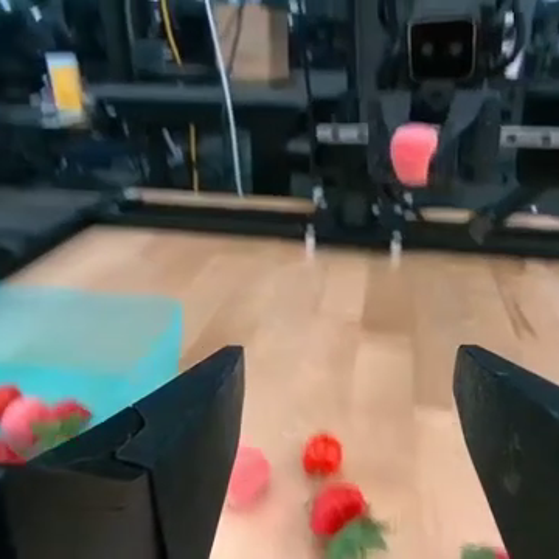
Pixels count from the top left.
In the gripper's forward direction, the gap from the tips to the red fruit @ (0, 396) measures 19.2 centimetres.
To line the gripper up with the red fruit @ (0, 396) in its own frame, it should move 21.7 centimetres to the left and 13.0 centimetres down.
